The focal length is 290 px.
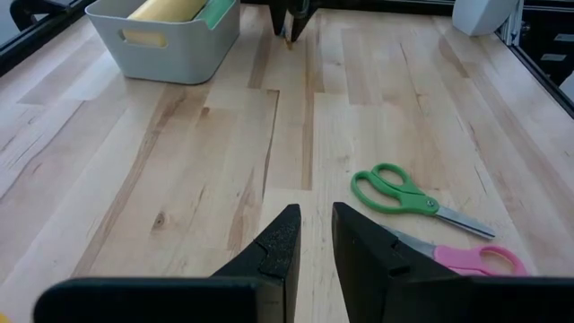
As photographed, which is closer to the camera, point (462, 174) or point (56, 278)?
point (56, 278)

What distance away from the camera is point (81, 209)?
249 mm

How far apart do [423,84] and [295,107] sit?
0.605ft

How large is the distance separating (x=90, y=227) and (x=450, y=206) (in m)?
0.313

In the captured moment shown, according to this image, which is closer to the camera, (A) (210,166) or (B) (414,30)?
(A) (210,166)

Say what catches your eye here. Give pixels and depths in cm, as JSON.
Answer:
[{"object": "scissors", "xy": [404, 196], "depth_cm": 26.1}]

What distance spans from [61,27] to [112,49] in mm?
203

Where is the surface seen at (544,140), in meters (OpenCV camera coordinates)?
(0.290, -0.027, 0.326)

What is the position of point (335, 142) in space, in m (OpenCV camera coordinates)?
(0.050, -0.024, 0.313)

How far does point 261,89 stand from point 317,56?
119 mm

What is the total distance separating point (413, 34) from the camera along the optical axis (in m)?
0.497

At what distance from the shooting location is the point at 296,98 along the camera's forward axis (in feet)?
1.191

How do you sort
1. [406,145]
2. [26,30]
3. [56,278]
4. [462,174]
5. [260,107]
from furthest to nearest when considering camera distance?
1. [26,30]
2. [260,107]
3. [406,145]
4. [462,174]
5. [56,278]

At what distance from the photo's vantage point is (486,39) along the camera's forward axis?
49.3 centimetres

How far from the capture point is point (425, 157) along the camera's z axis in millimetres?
302

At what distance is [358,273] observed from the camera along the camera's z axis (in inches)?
3.01

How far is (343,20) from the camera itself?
20.73 inches

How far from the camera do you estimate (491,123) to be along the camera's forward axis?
0.343m
